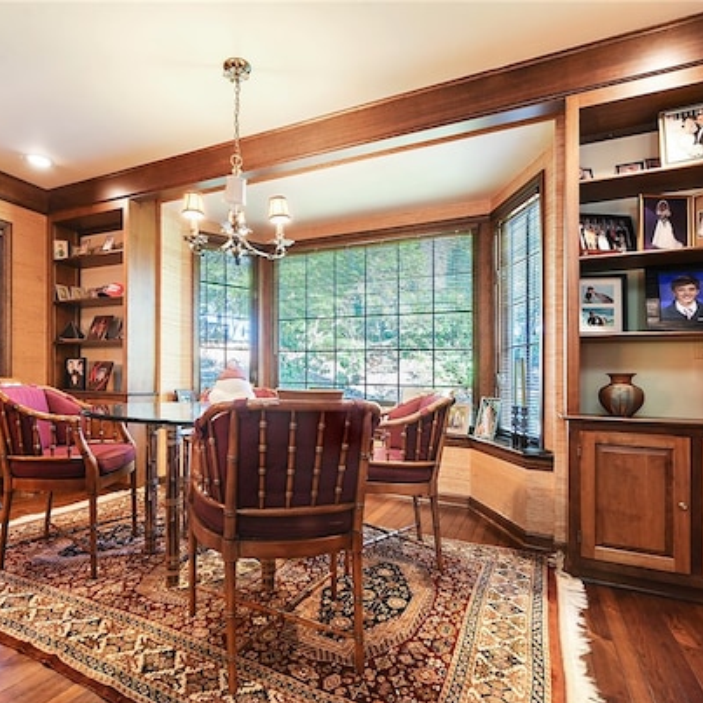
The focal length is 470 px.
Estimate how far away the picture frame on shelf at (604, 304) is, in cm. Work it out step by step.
Endpoints: (601, 274), (601, 333)
True size ~ 32.5 cm
Size in pixels = 333 - 274 = 59 px
Distance from the camera = focal length * true size / size in pixels = 470 * 32.5 / 59 = 258.9 cm
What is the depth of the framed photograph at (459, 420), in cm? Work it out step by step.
Endpoints: (462, 399), (458, 435)
True size ~ 30.4 cm
Size in pixels = sqrt((462 - 458)**2 + (435 - 399)**2) = 36 px
Distance from the camera = focal length * true size / size in pixels = 470 * 30.4 / 36 = 396.9 cm
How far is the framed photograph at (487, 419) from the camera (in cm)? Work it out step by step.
Endpoints: (492, 397), (484, 440)
True size ~ 34.6 cm
Size in pixels = sqrt((492 - 484)**2 + (440 - 397)**2) = 44 px
Distance from the camera = focal length * true size / size in pixels = 470 * 34.6 / 44 = 369.6 cm
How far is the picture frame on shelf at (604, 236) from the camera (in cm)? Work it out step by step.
Endpoints: (579, 234), (635, 234)
True size ~ 31.0 cm
Size in pixels = 635 - 579 = 56 px
Distance from the camera = focal length * true size / size in pixels = 470 * 31.0 / 56 = 260.2 cm
